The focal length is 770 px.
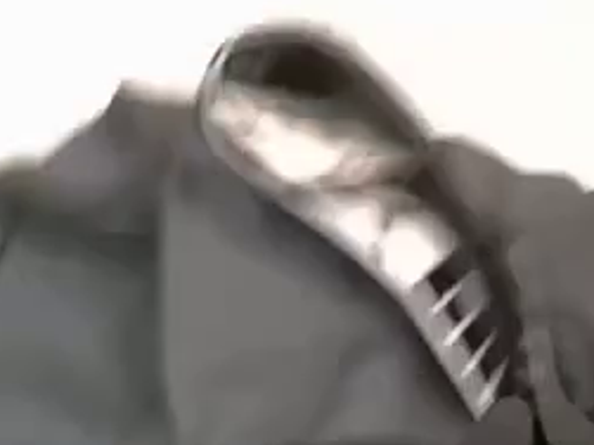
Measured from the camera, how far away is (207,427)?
194 millimetres

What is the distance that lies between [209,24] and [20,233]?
0.311 feet

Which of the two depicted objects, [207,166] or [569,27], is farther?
[569,27]

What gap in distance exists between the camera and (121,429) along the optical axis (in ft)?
0.642

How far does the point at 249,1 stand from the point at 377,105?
6.3 centimetres

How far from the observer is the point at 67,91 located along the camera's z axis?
0.242 meters

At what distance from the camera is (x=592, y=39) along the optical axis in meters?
0.324

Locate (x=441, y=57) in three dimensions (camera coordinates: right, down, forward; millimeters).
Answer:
(55, -62, 291)

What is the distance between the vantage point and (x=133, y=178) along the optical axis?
23.1cm

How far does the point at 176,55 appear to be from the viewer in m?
0.259

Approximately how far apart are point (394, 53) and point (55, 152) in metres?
0.122

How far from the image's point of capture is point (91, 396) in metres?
0.199

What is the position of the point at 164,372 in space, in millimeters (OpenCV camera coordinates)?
(-33, 38, 203)

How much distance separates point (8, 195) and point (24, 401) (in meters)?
0.057

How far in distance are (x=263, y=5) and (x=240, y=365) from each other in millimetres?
135

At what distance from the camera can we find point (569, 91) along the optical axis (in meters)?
0.302

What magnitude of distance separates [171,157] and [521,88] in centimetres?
14.0

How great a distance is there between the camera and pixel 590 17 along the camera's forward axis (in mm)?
331

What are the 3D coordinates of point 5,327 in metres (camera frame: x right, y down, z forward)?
(-0.069, 0.026, 0.204)

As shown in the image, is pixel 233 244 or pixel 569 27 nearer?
pixel 233 244
